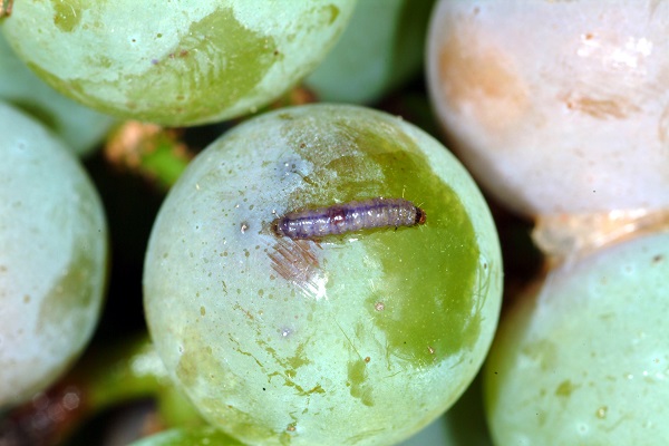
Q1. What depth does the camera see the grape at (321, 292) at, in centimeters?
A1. 4.7 centimeters from the camera.

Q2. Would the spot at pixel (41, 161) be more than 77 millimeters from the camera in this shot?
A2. no

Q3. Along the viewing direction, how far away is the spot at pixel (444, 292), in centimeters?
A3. 4.9 centimeters, roughly.

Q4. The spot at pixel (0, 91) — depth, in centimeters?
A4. Roughly 6.0 centimeters from the viewpoint.

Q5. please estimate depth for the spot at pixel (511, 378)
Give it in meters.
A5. Estimated at 0.055 meters.

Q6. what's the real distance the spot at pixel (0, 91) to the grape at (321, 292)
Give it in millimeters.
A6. My estimate is 23 millimeters.

